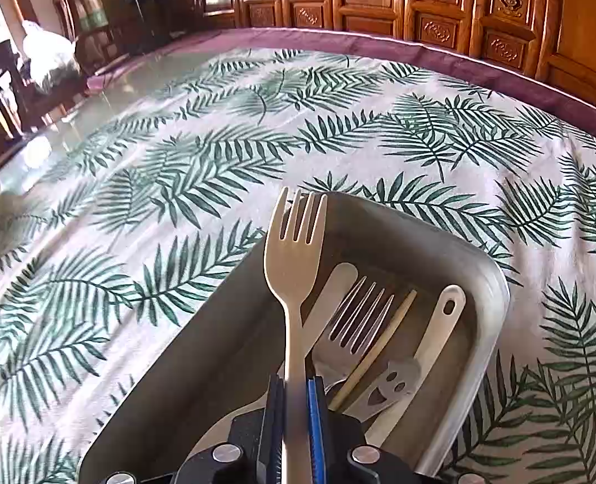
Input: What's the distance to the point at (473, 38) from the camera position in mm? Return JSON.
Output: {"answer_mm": 833}
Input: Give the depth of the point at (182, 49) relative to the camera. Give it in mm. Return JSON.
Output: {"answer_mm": 1167}
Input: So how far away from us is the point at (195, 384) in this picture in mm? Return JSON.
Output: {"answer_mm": 159}
